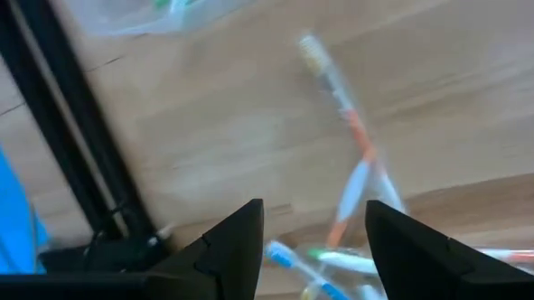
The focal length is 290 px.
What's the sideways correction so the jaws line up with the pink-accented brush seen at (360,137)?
About 50 millimetres to the right, I think.
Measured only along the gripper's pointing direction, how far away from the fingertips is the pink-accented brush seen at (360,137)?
Around 140 millimetres forward.
